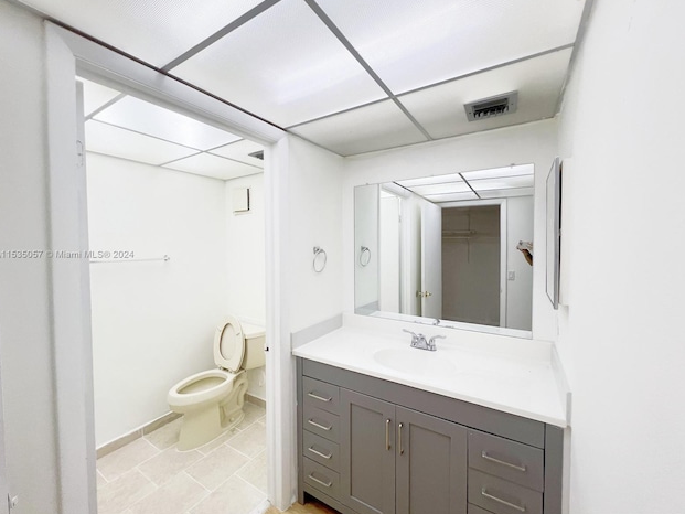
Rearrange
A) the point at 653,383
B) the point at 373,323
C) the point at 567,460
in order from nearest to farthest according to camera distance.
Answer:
the point at 653,383 < the point at 567,460 < the point at 373,323

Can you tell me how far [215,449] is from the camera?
221cm

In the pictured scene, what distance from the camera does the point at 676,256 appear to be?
388mm

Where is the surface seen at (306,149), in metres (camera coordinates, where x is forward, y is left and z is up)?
(1.83, 0.23, 0.69)

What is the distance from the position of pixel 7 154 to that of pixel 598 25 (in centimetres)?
160

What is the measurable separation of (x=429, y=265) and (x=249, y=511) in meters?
1.86

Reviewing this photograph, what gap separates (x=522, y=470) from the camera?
3.61ft

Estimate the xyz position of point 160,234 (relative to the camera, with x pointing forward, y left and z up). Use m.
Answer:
(2.40, 1.52, 0.19)

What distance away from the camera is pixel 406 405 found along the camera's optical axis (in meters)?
1.35

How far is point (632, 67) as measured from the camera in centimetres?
52

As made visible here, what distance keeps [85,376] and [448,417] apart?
1375 mm

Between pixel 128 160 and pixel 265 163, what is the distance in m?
1.32

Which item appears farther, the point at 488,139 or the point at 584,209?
the point at 488,139

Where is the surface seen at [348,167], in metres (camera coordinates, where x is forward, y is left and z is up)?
(2.15, -0.04, 0.68)

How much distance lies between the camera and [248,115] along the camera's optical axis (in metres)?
1.44

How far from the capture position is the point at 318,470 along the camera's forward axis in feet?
5.41

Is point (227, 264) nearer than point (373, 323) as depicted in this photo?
No

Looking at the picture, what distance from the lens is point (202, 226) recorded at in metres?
2.69

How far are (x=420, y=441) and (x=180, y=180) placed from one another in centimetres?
263

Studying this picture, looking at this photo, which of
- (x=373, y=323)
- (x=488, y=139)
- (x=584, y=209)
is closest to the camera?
(x=584, y=209)

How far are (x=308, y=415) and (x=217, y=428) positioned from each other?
114 cm

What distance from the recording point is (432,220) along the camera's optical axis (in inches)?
76.9

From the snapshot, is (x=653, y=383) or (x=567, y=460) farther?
(x=567, y=460)
